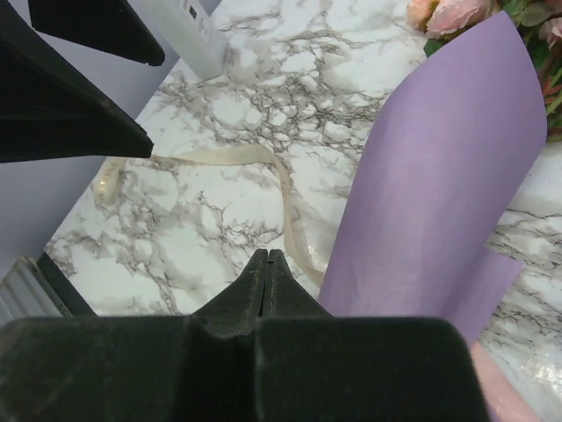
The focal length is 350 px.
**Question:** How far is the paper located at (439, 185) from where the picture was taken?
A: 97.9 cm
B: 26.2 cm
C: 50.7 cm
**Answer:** B: 26.2 cm

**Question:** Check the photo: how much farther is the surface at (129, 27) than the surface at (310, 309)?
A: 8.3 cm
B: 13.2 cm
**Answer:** B: 13.2 cm

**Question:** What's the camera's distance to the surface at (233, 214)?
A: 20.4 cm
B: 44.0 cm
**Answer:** B: 44.0 cm

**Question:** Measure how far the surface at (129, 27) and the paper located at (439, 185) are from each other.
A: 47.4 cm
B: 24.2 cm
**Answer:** B: 24.2 cm

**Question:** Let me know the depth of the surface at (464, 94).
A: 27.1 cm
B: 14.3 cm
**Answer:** A: 27.1 cm

